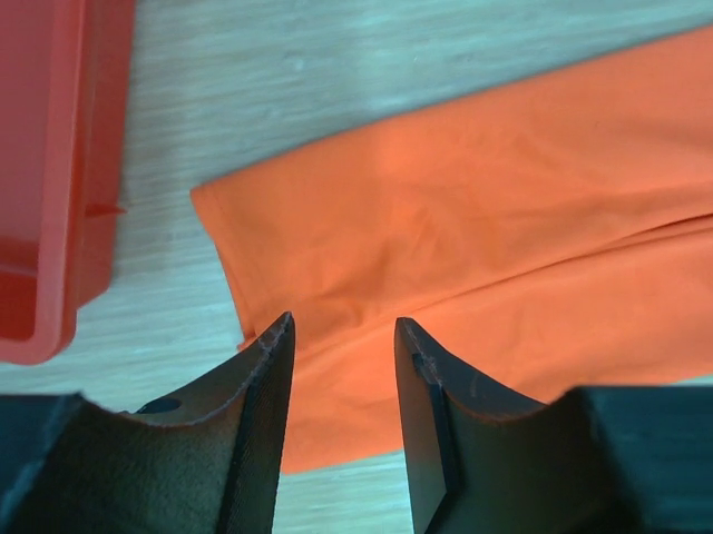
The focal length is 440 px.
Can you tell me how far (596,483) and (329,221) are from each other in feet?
0.81

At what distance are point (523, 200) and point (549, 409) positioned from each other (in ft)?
0.83

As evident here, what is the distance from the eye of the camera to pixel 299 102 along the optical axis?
0.26 meters

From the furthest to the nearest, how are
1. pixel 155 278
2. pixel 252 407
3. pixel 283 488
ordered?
pixel 283 488 > pixel 155 278 > pixel 252 407

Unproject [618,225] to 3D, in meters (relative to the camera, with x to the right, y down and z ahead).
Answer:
(0.164, -0.028, 0.273)

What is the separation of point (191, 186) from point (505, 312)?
0.714 ft

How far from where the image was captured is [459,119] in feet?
0.86

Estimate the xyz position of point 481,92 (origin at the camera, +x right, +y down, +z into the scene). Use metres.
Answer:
(0.074, -0.105, 0.259)

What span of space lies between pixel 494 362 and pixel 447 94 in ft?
0.57

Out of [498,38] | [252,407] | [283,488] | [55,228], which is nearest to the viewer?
[252,407]

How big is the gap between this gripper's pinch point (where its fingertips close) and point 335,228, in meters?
0.14

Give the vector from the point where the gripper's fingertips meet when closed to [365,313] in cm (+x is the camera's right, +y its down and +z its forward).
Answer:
(0.9, 0.9, 12.6)

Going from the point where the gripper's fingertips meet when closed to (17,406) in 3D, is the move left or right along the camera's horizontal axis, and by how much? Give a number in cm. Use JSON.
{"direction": "left", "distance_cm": 2.3}

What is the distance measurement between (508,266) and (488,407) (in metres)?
0.23

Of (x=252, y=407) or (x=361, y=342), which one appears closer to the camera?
(x=252, y=407)

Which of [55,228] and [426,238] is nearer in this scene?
[55,228]

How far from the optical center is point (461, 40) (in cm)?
25.2

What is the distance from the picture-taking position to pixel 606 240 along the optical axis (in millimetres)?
275

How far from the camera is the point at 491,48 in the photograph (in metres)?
0.25

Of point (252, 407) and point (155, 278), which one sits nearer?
point (252, 407)

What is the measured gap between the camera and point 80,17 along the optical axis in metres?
0.18

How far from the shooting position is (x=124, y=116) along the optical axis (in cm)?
25.9

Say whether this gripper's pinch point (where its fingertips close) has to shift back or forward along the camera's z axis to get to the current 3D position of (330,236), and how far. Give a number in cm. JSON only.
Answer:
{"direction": "forward", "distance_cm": 12.7}

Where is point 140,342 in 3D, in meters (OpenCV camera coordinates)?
(-0.147, 0.049, 0.295)

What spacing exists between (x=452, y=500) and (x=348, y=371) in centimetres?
22.1

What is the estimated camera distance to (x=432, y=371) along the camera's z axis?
0.09 m

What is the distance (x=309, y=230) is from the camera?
27.4cm
